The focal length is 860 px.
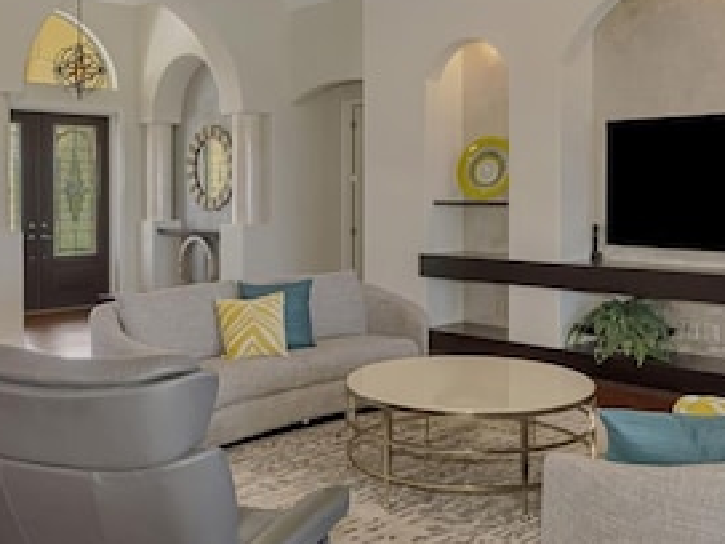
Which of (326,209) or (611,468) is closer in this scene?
(611,468)

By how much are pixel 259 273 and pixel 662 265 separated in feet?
13.7

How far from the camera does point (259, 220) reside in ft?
29.2

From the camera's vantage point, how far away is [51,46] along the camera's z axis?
1033 cm

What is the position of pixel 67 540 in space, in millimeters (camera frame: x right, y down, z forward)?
(-658, 588, 1978)

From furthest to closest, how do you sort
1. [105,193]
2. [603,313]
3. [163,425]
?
[105,193], [603,313], [163,425]

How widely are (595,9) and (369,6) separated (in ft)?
7.41

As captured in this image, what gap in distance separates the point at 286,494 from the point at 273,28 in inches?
236

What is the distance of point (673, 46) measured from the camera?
6137 millimetres

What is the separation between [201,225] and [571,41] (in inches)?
243

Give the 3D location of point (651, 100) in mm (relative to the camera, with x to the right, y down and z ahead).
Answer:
(2148, -1291, 6266)

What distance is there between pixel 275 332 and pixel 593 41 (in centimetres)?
337

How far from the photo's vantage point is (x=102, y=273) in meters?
11.2

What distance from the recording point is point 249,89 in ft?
28.5

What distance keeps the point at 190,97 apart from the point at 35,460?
973 cm

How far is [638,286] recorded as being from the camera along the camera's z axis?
19.1ft

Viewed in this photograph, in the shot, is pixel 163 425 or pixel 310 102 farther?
pixel 310 102

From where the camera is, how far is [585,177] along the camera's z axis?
6.38 metres

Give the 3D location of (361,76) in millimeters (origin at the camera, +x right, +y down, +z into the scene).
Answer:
(-16, -1953, 8301)

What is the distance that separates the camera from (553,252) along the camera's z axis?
6.28 m

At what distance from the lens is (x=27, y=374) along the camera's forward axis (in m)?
1.94

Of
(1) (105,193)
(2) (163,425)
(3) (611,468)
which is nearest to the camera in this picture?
(2) (163,425)

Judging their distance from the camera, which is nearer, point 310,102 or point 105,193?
point 310,102
